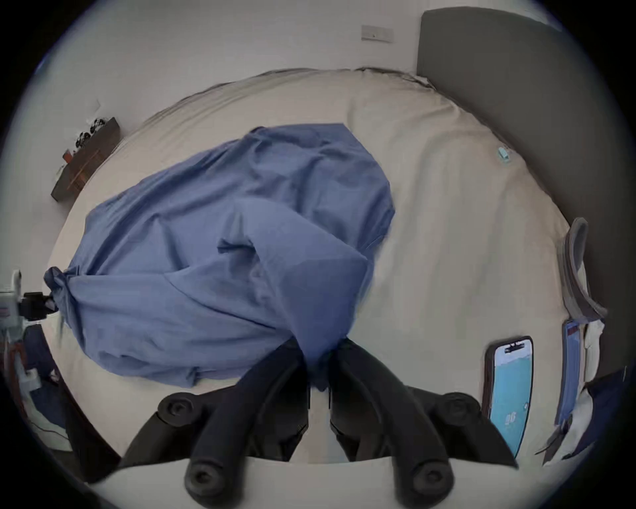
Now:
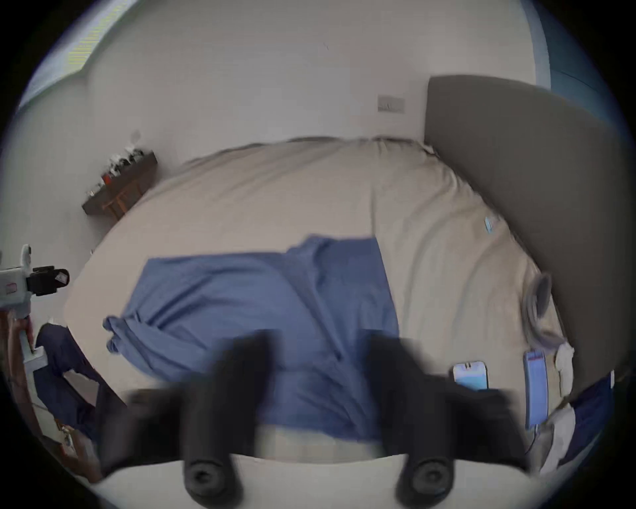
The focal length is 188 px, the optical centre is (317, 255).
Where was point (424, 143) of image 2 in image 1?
[417, 75]
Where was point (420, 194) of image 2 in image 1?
[414, 109]
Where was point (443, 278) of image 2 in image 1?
[464, 197]
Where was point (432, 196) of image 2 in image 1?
[429, 112]
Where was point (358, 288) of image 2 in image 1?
[320, 195]
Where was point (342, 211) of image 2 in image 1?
[307, 116]
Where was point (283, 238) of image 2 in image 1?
hidden
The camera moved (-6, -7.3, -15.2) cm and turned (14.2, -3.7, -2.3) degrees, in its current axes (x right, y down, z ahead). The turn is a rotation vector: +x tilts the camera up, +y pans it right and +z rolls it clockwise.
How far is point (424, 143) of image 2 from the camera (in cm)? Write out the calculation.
Match in image 1: (417, 75)
Lens distortion: too large to triangulate
Estimated depth: about 102.1 cm
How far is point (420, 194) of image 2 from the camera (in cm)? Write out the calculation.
Match in image 1: (414, 109)
Lens distortion: too large to triangulate
Estimated depth: about 59.3 cm
